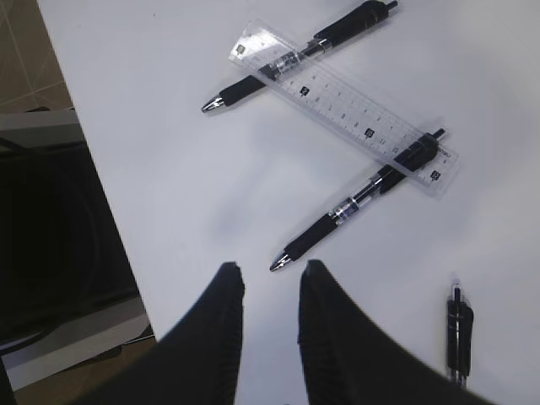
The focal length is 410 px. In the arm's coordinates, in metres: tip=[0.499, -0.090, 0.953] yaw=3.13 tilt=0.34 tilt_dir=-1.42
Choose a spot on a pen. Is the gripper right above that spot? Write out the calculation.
Pen: pixel (231, 94)
Where the gripper would land: (276, 201)
Error right in the picture: about -0.031 m
Error up in the picture: about 0.073 m
Picture right, in the arm's axes = (cos(yaw), sin(yaw)) = (cos(3.13), sin(3.13)) = (-1.000, 0.012)
Picture up, in the arm's axes = (-sin(yaw), cos(yaw)) = (-0.012, -1.000)
Move = error right * picture right + error up * picture up = -0.031 * (-1.000, 0.012) + 0.073 * (-0.012, -1.000) = (0.030, -0.073) m
New position = tip + move = (0.499, -0.090) + (0.030, -0.073) = (0.529, -0.163) m
Distance to move = sqrt(0.030^2 + (-0.073)^2) = 0.079 m
Lined up (within 0.02 m)? 0.079 >= 0.02, so no
